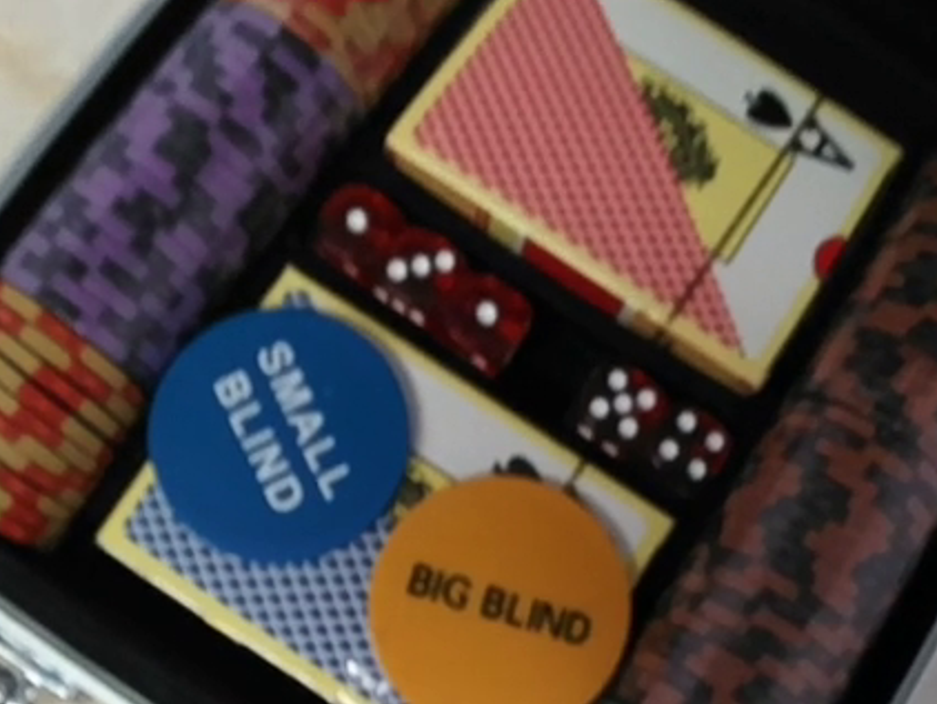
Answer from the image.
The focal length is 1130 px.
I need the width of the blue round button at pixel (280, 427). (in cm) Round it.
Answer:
5
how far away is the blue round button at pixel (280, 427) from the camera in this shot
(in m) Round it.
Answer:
0.21
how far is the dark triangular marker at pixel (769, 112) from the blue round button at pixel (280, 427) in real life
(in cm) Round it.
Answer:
12
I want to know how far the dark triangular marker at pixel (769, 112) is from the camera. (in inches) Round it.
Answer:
9
